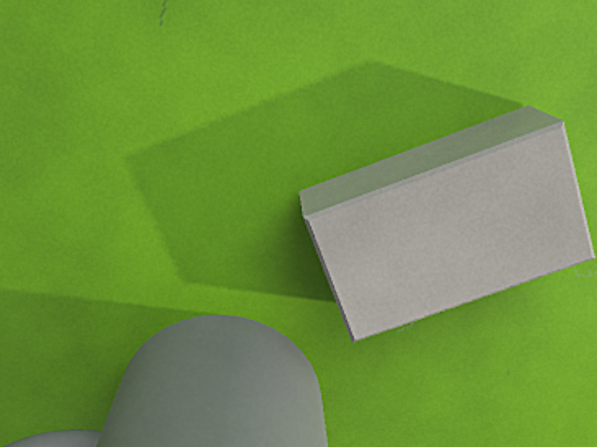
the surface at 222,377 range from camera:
7.0 inches.
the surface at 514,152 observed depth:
6.8 inches.
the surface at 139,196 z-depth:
7.9 inches.
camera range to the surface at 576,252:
7.2 inches.
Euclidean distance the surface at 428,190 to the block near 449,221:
0.4 inches.
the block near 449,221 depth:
7.0 inches.
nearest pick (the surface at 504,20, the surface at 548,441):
The surface at 504,20.
